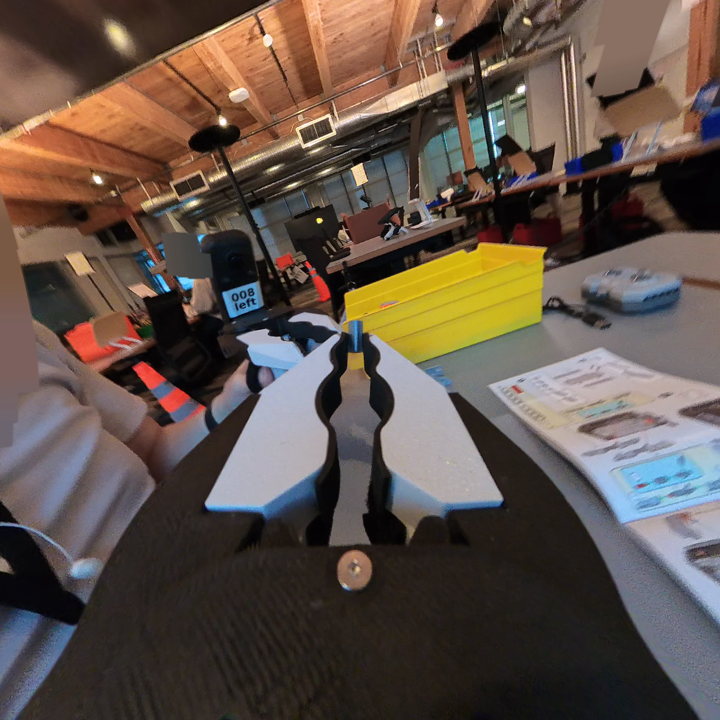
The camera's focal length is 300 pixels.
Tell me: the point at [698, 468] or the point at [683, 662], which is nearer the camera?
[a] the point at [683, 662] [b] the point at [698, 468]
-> a
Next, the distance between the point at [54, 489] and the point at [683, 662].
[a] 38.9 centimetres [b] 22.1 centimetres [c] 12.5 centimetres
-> a
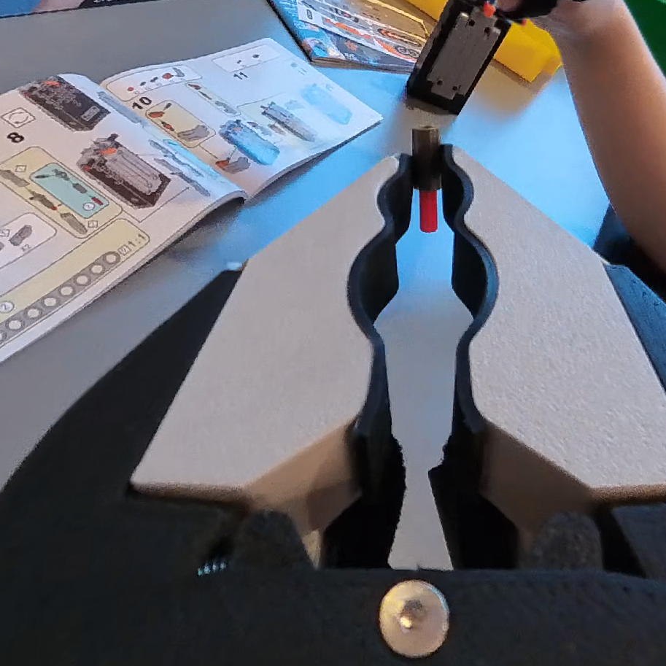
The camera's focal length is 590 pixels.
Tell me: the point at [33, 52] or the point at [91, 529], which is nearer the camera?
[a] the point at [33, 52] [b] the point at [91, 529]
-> b
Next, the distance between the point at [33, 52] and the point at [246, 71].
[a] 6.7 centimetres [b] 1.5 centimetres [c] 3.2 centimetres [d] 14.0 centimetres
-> d
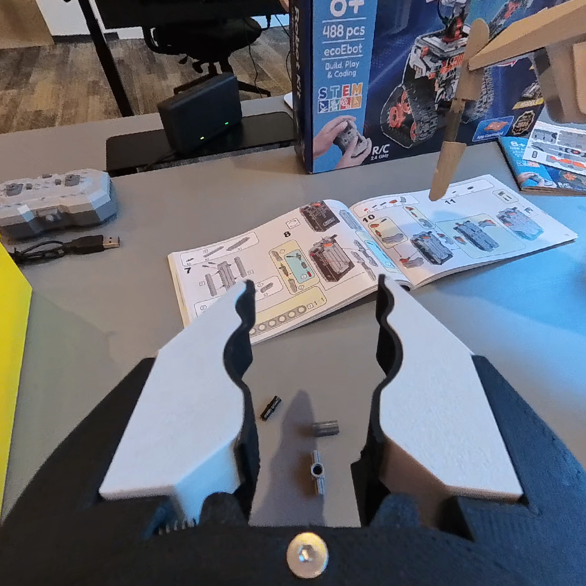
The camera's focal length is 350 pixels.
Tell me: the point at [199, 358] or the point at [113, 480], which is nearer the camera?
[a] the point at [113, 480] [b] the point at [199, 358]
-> a
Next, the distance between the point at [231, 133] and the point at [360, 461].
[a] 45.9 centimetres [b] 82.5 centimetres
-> a
